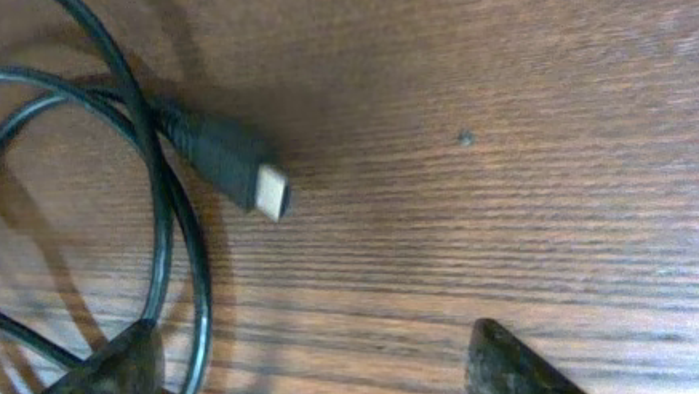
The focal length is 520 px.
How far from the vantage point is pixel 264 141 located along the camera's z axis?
157 mm

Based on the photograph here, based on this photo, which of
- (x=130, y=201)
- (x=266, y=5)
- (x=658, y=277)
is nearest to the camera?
(x=658, y=277)

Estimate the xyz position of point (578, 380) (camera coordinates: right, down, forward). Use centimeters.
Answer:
(5.8, 4.7, 14.0)

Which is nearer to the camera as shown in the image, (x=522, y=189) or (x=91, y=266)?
(x=522, y=189)

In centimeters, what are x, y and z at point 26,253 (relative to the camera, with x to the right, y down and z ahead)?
(-12.4, 2.2, 19.1)

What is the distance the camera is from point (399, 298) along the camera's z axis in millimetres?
151

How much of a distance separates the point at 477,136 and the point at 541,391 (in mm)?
79

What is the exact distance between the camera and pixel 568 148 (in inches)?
5.26

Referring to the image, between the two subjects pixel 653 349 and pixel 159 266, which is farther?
pixel 159 266

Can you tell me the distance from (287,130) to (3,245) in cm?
13.0

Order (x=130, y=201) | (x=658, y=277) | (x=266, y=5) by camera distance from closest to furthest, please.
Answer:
(x=658, y=277) → (x=266, y=5) → (x=130, y=201)

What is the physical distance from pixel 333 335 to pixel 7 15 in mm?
167

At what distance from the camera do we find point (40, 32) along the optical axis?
178 millimetres

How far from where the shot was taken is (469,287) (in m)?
0.145

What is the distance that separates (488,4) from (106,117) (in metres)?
0.121

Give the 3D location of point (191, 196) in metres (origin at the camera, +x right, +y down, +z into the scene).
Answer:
(-0.052, 0.000, 0.167)

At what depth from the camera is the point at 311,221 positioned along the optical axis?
6.13 inches

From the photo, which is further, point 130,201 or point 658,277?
point 130,201

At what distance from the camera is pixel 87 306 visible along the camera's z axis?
7.28 inches

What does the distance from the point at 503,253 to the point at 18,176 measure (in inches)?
6.88

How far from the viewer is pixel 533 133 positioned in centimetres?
13.5

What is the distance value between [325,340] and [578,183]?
0.273 ft

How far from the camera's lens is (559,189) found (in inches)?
5.33
